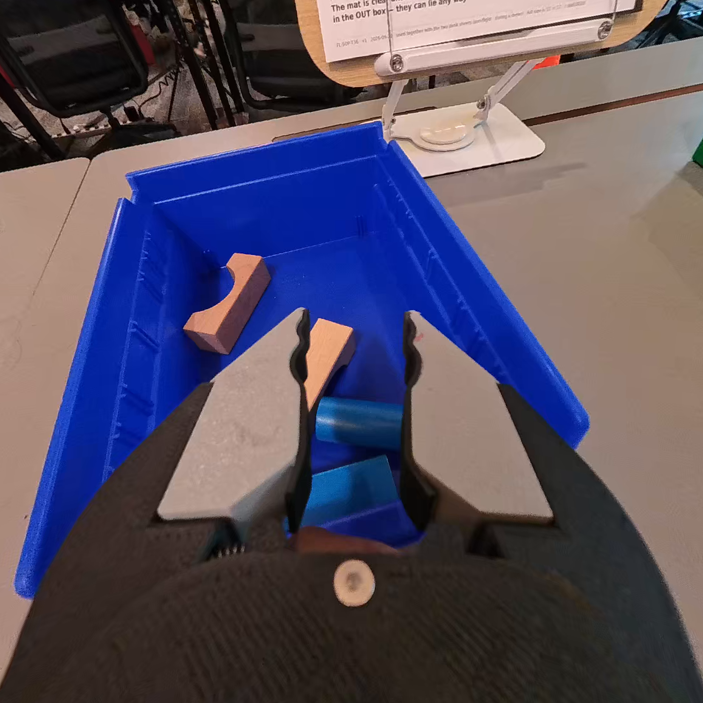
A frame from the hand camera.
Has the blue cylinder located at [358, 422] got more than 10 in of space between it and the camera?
No.
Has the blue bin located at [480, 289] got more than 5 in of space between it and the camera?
Yes.
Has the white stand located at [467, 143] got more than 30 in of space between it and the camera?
No.
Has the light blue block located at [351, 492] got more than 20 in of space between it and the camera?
No.
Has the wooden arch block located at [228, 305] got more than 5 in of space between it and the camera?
Yes.
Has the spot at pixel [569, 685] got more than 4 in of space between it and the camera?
No.
